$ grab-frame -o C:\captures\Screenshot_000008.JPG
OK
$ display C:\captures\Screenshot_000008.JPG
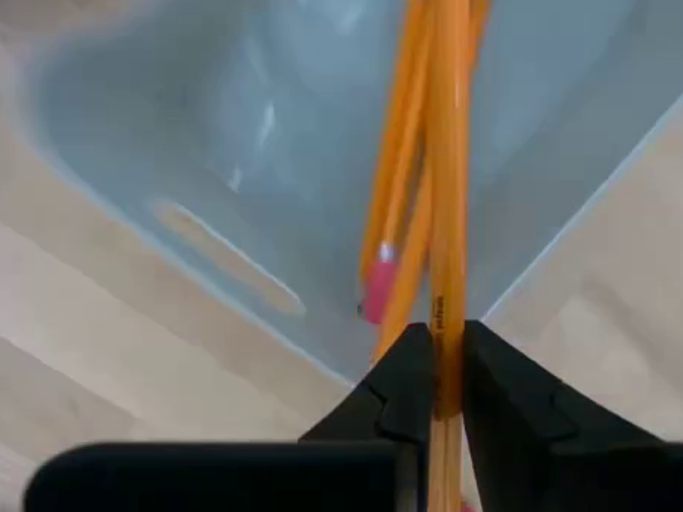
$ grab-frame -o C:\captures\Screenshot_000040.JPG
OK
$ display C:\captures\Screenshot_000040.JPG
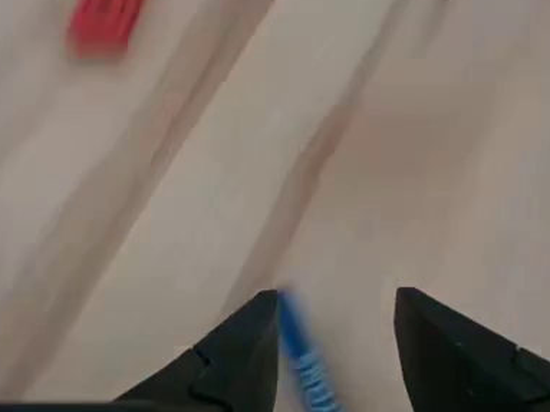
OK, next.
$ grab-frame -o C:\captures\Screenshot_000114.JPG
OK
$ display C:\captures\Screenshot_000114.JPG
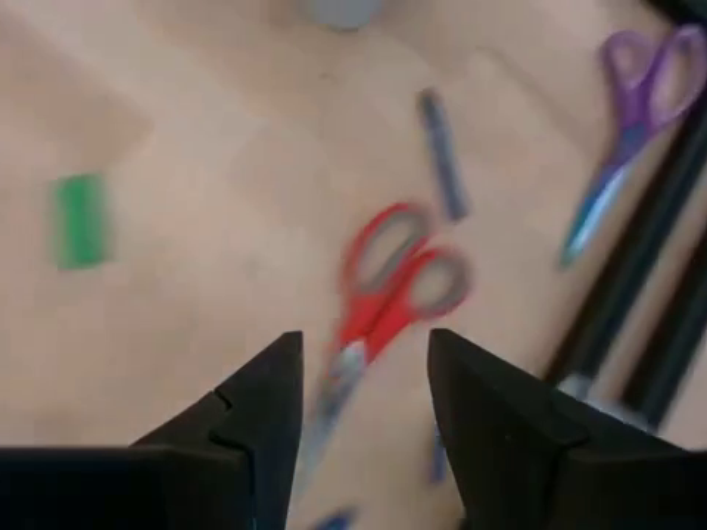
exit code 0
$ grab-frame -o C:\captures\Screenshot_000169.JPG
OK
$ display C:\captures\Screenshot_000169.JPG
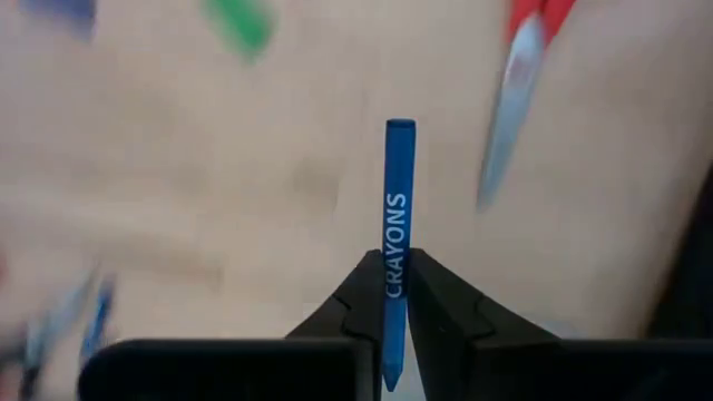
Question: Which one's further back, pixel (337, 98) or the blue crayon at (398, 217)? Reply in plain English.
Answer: Ranking pixel (337, 98) and the blue crayon at (398, 217) by depth, the farther comes out as pixel (337, 98).

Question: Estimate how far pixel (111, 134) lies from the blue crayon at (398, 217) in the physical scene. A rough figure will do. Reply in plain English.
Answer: The blue crayon at (398, 217) and pixel (111, 134) sit about 25cm from each other.

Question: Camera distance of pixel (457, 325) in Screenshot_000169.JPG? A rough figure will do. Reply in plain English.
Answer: From the lens, pixel (457, 325) in Screenshot_000169.JPG is about 6cm away.

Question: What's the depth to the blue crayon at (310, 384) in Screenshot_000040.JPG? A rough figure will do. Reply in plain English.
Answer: The photo places the blue crayon at (310, 384) in Screenshot_000040.JPG at a depth of 13cm.

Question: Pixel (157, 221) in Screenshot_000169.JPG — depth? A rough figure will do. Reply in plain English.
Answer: The range from the camera to pixel (157, 221) in Screenshot_000169.JPG is 26cm.

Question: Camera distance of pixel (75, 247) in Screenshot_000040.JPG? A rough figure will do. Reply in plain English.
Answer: The distance between the lens and pixel (75, 247) in Screenshot_000040.JPG is 14cm.

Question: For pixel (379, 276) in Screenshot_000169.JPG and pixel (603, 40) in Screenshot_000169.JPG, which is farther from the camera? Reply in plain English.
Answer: When pixel (379, 276) in Screenshot_000169.JPG and pixel (603, 40) in Screenshot_000169.JPG are compared by camera distance, the farther is pixel (603, 40) in Screenshot_000169.JPG.

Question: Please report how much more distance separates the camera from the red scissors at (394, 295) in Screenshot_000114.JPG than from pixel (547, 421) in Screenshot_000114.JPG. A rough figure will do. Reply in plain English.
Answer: Along the optical axis, the red scissors at (394, 295) in Screenshot_000114.JPG is offset behind pixel (547, 421) in Screenshot_000114.JPG by 23cm.

